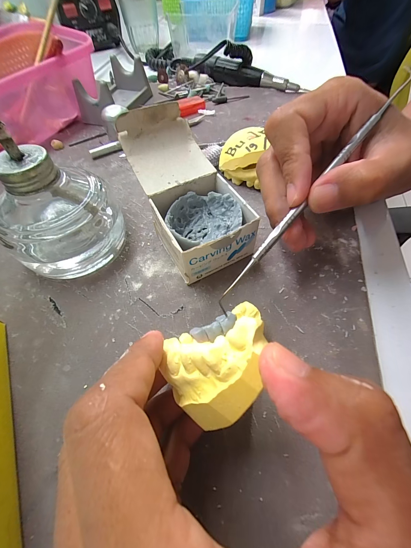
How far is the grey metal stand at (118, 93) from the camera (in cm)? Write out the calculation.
Endpoints: (78, 105), (145, 71)
Actual span ≈ 9.3 cm
Span in the image = √((145 - 78)² + (105 - 71)²) = 75 px
Focal length ≈ 230 px
Depth = focal length · actual span / span in the image = 230 · 9.3 / 75 = 28.5 cm
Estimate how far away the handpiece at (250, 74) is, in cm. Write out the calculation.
Endpoints: (204, 65), (307, 91)
Actual span ≈ 14.7 cm
Span in the image = √((307 - 204)² + (91 - 65)²) = 106 px
Depth = focal length · actual span / span in the image = 230 · 14.7 / 106 = 31.9 cm
